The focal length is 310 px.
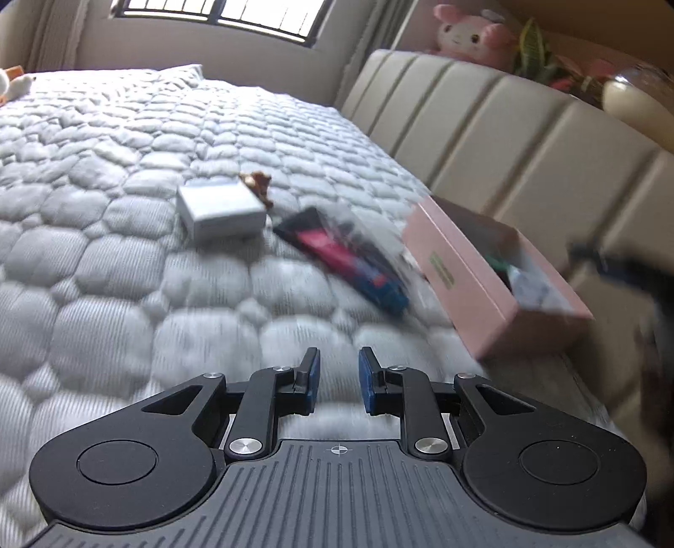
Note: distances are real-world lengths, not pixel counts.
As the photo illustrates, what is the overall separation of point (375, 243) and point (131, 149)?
0.348 metres

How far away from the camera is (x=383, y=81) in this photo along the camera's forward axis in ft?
2.917

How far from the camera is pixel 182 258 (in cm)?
22.4

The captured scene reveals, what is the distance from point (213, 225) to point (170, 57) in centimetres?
196.7

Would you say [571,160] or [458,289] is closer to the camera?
[458,289]

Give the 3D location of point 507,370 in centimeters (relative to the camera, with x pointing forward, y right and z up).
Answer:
(26.9, 16.8, -9.1)

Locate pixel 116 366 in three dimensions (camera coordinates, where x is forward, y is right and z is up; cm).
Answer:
(13.9, -12.3, -4.9)

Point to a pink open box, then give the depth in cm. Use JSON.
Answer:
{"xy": [468, 269], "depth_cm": 28.2}

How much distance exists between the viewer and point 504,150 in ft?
1.567

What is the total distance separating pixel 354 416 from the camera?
0.576ft

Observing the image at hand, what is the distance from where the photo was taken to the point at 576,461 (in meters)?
0.045

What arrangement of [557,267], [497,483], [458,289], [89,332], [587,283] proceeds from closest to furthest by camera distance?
[497,483]
[89,332]
[458,289]
[587,283]
[557,267]

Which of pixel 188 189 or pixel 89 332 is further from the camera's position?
pixel 188 189

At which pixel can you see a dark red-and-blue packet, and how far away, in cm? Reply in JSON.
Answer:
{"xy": [346, 252], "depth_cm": 28.8}

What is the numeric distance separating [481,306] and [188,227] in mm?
264

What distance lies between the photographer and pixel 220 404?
82mm

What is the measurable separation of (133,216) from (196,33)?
6.356 ft

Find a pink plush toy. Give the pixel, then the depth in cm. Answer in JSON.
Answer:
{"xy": [471, 36], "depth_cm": 82.5}

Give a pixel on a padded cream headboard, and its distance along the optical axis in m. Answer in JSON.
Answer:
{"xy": [505, 139], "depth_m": 0.476}

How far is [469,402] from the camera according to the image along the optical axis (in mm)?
76

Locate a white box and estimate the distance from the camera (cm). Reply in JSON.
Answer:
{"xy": [221, 208], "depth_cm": 24.8}

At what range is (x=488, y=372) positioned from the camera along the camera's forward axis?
25.7 centimetres
